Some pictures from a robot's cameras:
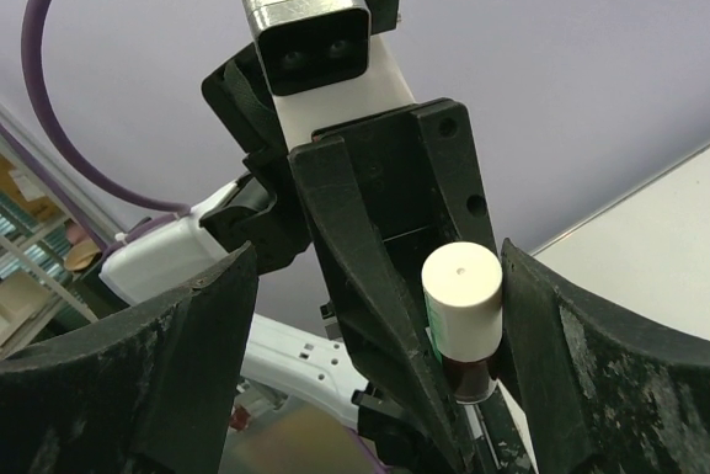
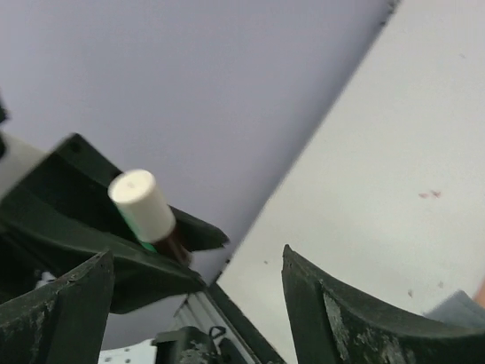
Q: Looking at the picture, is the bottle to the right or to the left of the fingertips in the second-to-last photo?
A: right
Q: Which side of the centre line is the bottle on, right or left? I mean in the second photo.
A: left
